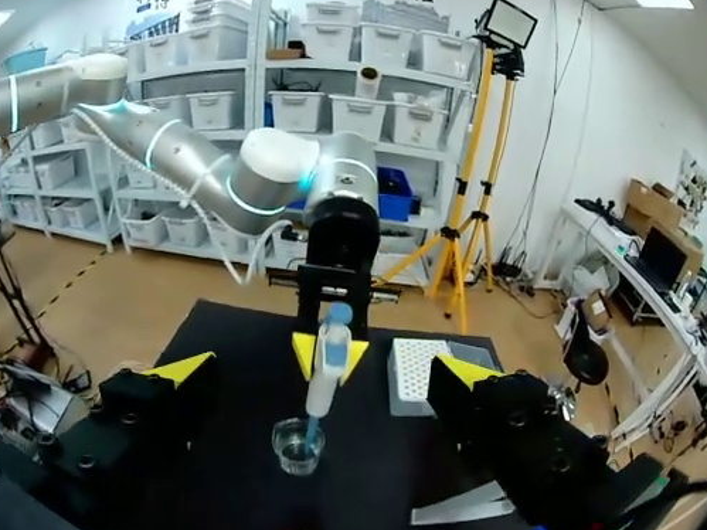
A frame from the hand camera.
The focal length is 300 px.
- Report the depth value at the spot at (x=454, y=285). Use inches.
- 83.8in
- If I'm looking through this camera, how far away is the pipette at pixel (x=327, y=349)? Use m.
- 0.196m
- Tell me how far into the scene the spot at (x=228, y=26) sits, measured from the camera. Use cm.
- 116.1cm
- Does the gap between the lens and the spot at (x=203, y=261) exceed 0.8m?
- yes
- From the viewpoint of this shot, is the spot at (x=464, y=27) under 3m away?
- yes
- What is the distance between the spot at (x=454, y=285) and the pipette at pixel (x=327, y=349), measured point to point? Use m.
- 2.081m
